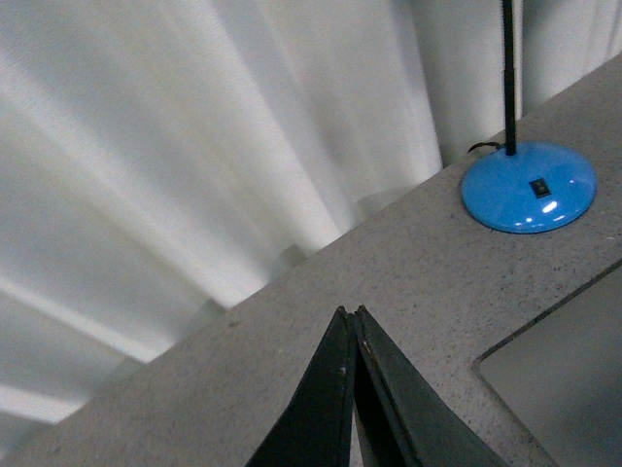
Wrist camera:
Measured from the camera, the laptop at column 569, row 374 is 313 mm away.
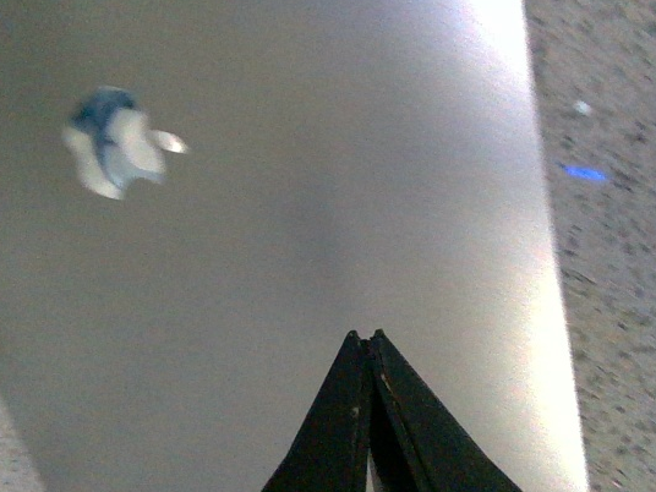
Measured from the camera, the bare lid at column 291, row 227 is 135 mm away.
